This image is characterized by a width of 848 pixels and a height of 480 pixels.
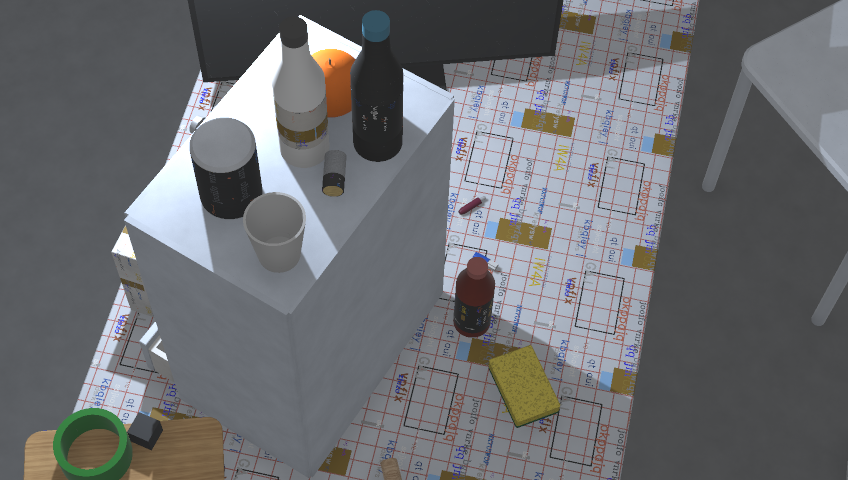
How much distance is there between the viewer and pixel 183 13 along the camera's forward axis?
11.217 feet

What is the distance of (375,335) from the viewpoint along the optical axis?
79.70 inches

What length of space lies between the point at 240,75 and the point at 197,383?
1.789 feet

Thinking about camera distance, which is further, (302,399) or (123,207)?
(123,207)

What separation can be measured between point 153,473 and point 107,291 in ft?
3.858

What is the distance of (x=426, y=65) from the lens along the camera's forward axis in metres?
2.368

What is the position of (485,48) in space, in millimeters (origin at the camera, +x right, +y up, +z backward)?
(98, 306, -2345)

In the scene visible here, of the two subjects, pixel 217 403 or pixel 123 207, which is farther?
pixel 123 207

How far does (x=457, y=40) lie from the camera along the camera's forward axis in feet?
7.609

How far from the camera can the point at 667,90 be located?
2453 mm

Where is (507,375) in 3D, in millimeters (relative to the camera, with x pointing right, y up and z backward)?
(123, -199, -2158)

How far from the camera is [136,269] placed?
2.096 m

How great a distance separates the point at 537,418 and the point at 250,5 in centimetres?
74.6

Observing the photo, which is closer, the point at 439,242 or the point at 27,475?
the point at 27,475

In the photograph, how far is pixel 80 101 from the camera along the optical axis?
3290 millimetres

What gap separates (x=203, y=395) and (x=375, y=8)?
638mm

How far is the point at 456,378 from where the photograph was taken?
2183 mm

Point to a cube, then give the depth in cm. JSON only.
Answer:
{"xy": [145, 431], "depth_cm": 192.8}
